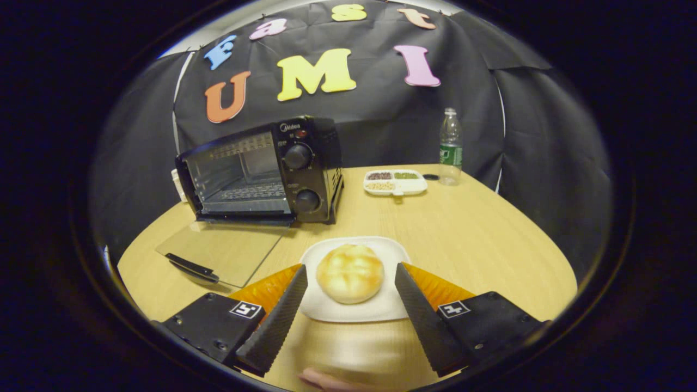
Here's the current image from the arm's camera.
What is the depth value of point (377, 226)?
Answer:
roughly 30.3 cm
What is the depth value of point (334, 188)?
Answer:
roughly 35.4 cm
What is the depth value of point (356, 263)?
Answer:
roughly 16.9 cm
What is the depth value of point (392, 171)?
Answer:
roughly 51.7 cm
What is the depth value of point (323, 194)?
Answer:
roughly 28.2 cm
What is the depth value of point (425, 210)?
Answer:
roughly 32.8 cm
